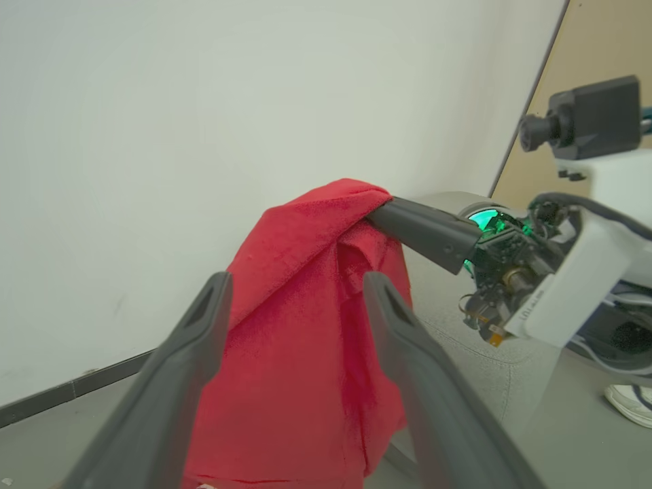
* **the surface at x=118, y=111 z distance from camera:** 45 centimeters
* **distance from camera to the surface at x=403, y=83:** 88 centimeters
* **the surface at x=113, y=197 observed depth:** 50 centimeters
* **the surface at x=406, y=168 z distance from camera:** 109 centimeters
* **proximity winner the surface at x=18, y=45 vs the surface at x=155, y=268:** the surface at x=18, y=45
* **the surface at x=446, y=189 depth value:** 139 centimeters
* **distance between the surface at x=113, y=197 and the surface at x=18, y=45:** 23 centimeters
